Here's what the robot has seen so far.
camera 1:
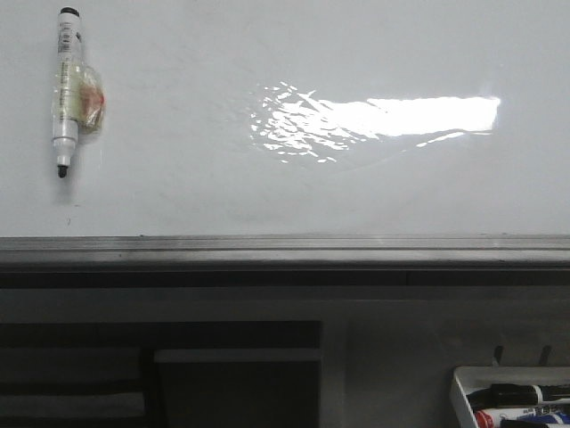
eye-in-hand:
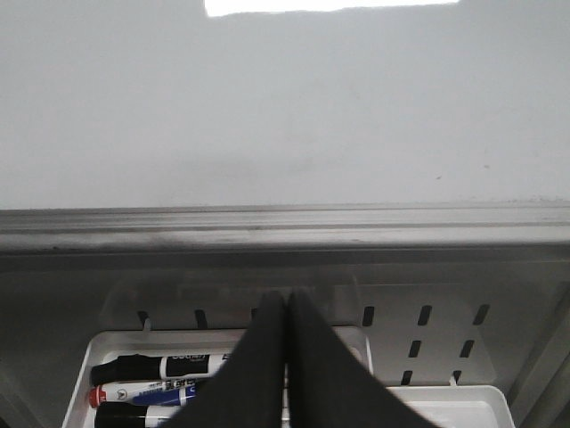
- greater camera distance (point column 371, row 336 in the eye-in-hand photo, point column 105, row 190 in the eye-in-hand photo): Point column 371, row 336 in the eye-in-hand photo
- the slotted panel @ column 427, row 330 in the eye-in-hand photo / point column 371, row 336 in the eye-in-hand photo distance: 4 centimeters
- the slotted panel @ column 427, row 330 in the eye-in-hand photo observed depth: 32 centimeters
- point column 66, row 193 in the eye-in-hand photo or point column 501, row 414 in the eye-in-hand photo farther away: Point column 501, row 414 in the eye-in-hand photo
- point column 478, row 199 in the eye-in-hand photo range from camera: 20 centimeters
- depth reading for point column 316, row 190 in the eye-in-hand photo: 20 centimeters
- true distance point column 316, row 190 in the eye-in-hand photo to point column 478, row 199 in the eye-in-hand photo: 7 centimeters
